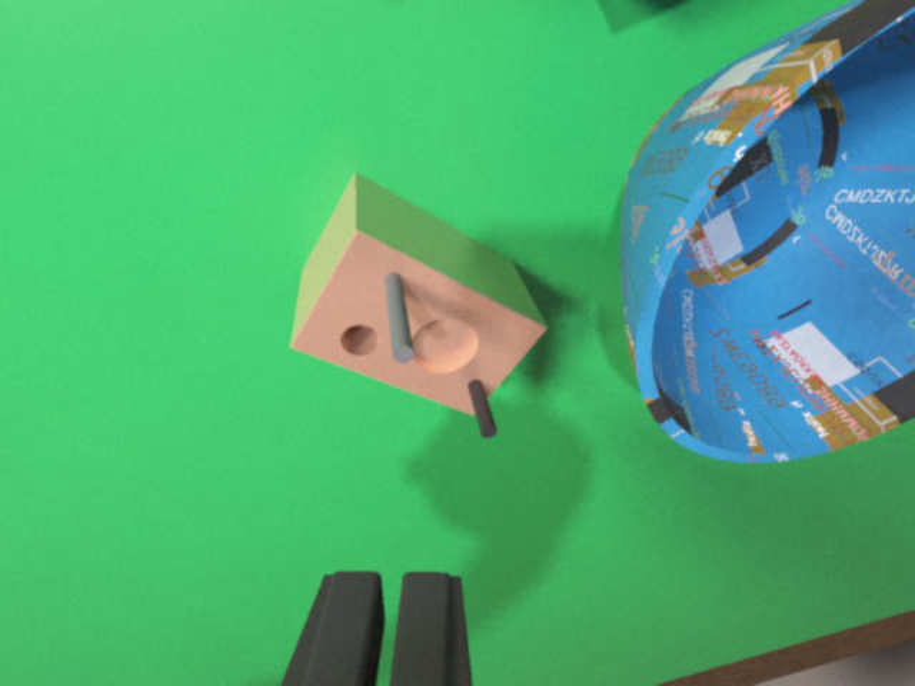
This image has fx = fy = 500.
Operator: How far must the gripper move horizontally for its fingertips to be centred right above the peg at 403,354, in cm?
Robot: 3 cm
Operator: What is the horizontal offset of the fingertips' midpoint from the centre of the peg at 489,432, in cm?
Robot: 4 cm
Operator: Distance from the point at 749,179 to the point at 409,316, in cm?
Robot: 16 cm
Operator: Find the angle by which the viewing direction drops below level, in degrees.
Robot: 52°
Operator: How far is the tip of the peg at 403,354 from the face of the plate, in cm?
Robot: 4 cm
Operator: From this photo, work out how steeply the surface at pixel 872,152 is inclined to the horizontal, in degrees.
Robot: 65°
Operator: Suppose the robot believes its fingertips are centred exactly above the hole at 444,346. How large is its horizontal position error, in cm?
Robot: 2 cm
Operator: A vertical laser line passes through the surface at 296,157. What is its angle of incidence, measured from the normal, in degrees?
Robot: 0°
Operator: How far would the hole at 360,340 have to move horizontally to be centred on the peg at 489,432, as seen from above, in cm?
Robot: 5 cm
